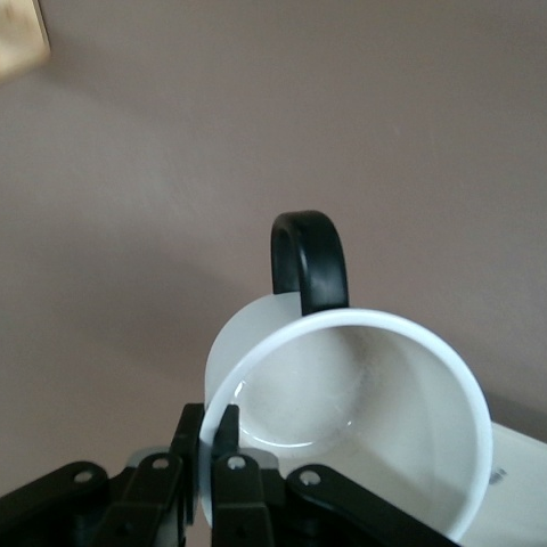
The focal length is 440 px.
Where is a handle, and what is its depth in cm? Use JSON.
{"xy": [308, 261], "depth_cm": 13.9}
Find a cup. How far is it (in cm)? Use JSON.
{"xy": [359, 392], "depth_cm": 20.7}
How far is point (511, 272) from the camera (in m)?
0.378
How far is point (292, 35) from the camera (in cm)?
42.2
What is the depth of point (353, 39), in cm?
41.0
